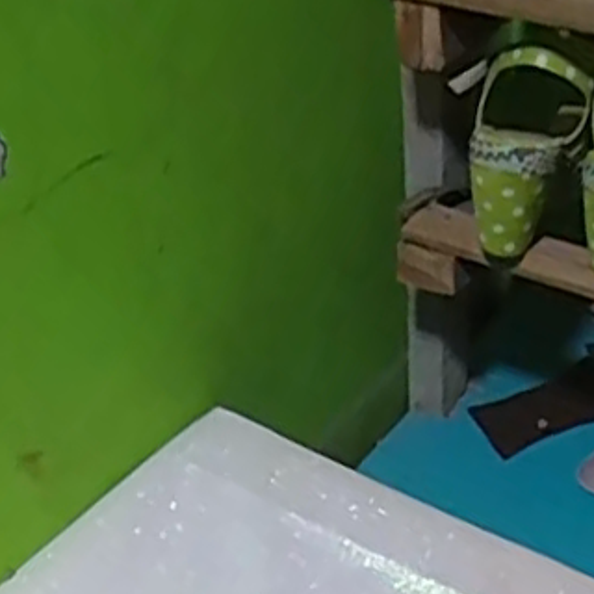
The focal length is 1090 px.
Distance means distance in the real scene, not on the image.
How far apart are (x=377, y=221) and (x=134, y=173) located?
0.288m

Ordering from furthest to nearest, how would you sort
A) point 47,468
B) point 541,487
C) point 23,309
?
point 541,487 → point 47,468 → point 23,309

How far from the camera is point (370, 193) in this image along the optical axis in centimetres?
87.8

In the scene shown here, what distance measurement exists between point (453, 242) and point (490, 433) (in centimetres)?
24.5

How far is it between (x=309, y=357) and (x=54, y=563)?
1.054 feet

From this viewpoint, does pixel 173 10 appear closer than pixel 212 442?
Yes

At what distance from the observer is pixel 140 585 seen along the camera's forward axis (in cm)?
68.1

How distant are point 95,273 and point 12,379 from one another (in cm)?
7.8

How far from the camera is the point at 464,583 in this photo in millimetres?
654

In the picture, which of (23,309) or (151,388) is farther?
(151,388)

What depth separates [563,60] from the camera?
67.5 cm

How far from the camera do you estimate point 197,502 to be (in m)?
0.721

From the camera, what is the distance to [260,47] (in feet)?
2.415

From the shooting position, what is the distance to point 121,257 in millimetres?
675

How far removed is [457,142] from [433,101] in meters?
0.037

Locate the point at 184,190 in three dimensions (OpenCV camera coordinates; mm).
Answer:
(-72, -69, 711)

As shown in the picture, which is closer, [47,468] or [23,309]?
[23,309]

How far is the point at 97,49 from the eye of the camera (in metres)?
0.625

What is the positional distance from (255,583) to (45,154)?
0.285 m

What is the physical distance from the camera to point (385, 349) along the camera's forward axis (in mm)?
976

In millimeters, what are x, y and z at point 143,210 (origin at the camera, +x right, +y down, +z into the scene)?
(-94, -53, 682)

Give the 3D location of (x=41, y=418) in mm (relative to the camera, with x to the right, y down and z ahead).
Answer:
(-153, 73, 672)

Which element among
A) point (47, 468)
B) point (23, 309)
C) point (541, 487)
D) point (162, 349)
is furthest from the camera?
point (541, 487)
